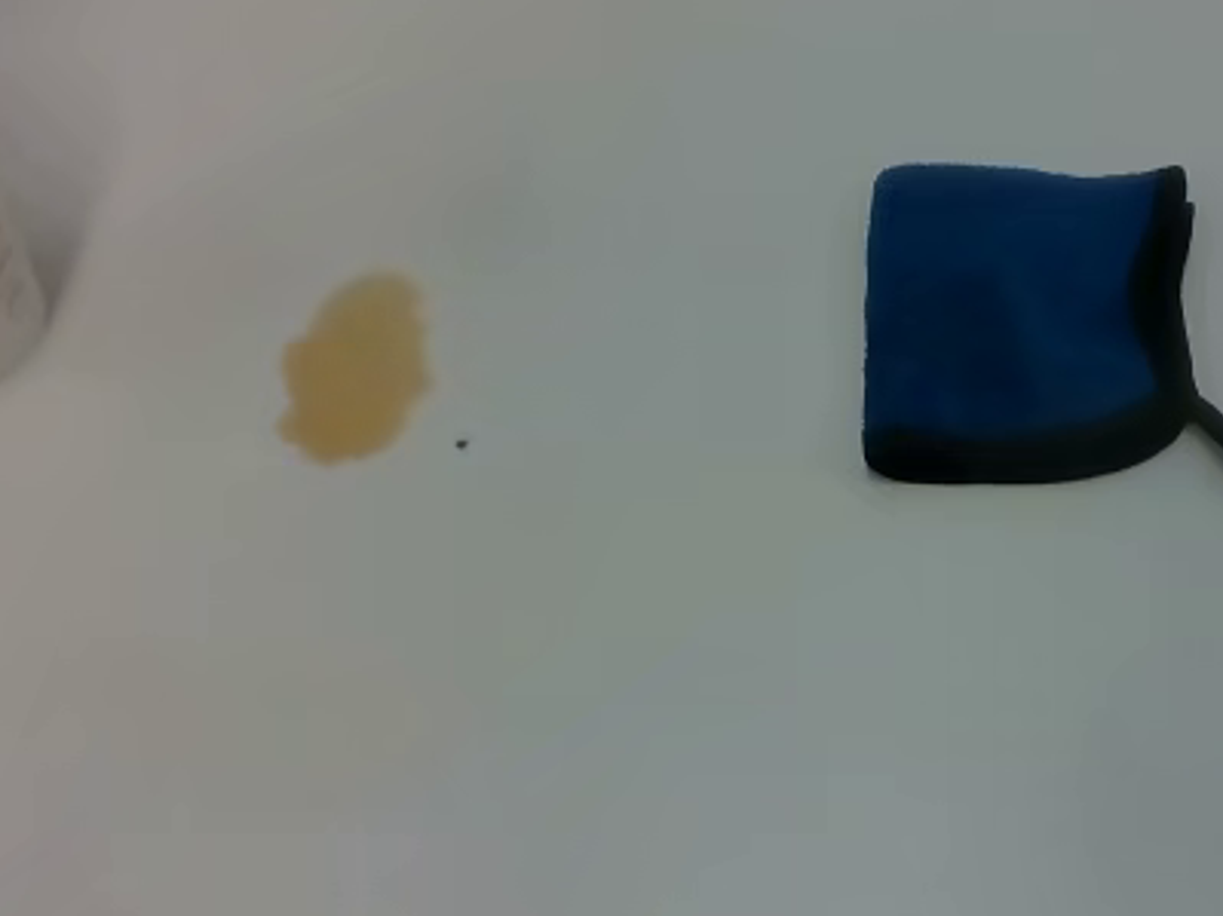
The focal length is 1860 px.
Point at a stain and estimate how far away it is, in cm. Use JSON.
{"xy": [354, 372], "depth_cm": 61.6}
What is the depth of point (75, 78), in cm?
69.8
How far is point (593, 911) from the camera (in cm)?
50.9
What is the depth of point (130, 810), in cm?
53.3
